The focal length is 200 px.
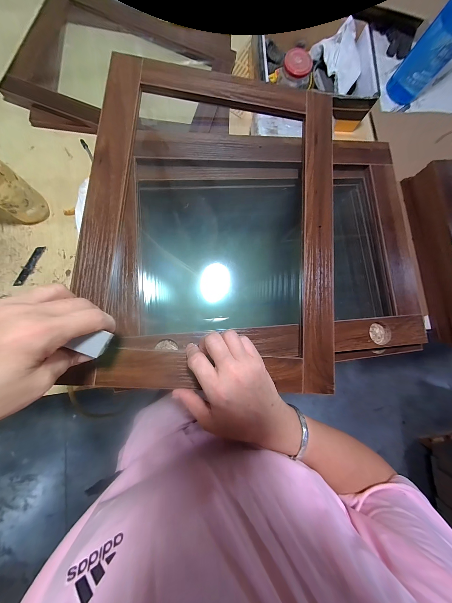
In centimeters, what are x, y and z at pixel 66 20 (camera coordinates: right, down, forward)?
(-40.7, -71.6, 50.7)

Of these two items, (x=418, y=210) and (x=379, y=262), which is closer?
(x=379, y=262)

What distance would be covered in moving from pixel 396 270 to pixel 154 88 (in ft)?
1.542

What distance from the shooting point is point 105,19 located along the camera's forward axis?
543 millimetres

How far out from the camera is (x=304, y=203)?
0.974 ft

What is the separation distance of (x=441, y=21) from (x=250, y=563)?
113.1 centimetres

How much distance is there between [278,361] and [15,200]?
564 millimetres

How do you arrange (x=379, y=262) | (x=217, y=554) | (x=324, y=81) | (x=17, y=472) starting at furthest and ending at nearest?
1. (x=17, y=472)
2. (x=324, y=81)
3. (x=379, y=262)
4. (x=217, y=554)

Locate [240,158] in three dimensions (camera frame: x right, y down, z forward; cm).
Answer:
(2.3, -22.2, 31.0)

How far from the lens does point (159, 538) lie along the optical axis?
16.8 cm

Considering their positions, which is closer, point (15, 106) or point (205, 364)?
point (205, 364)

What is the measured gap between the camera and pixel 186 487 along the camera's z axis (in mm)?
200

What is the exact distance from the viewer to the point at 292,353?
0.914 ft

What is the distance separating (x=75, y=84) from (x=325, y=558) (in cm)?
96.8

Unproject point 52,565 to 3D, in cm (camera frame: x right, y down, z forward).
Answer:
(-16.0, 24.2, 18.3)

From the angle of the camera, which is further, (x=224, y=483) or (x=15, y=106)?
(x=15, y=106)

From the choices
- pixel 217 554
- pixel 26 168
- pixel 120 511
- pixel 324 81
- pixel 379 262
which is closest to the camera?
pixel 217 554

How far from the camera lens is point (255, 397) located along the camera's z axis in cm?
21.5

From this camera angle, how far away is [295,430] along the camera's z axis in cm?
23.0

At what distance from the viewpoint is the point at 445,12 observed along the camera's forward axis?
507 mm

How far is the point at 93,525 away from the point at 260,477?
0.167 metres

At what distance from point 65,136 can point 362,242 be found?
0.735 meters

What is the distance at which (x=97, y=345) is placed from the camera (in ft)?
0.599
